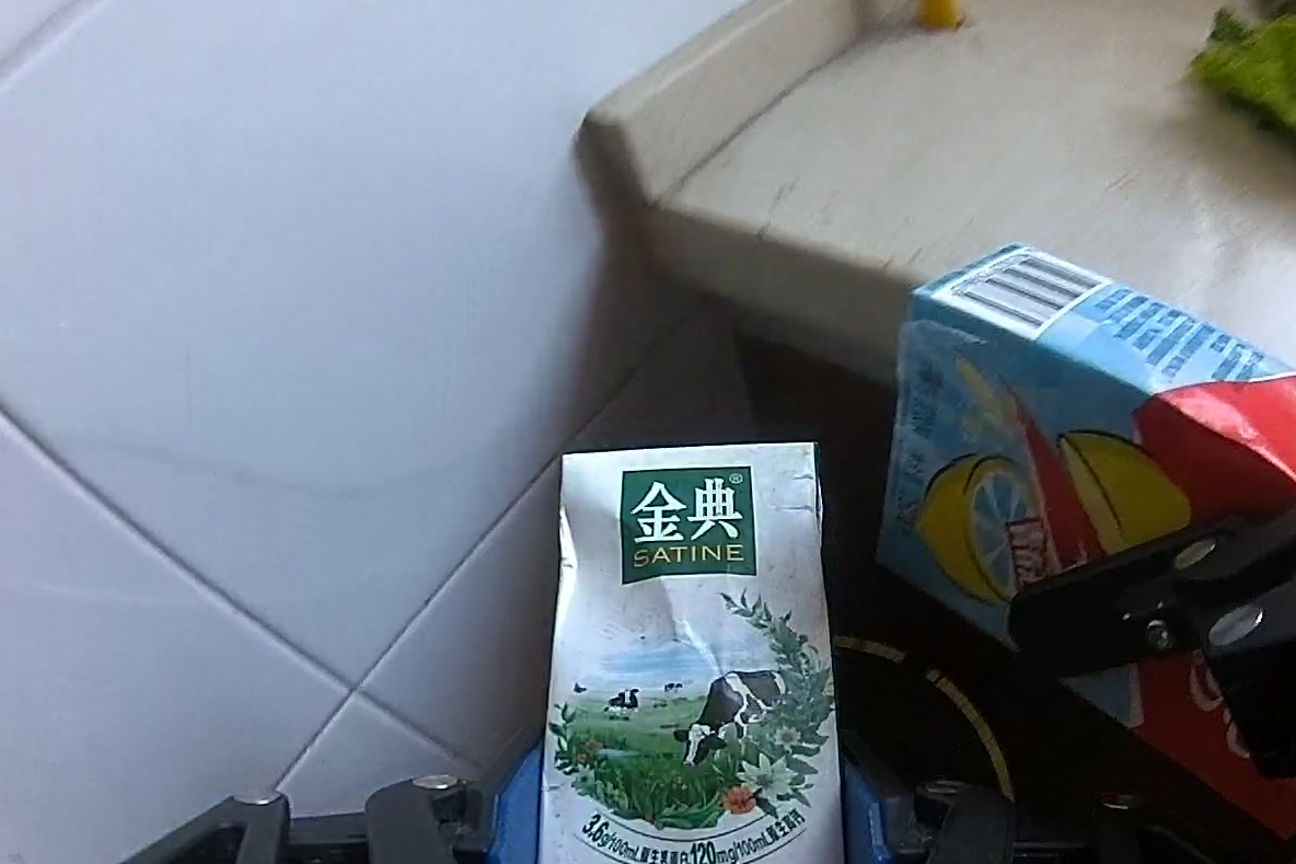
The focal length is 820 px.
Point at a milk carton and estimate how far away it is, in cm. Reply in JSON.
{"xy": [690, 764], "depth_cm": 13.1}
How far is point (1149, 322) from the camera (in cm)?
11.7
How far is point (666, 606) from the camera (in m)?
0.145
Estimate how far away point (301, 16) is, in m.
0.170
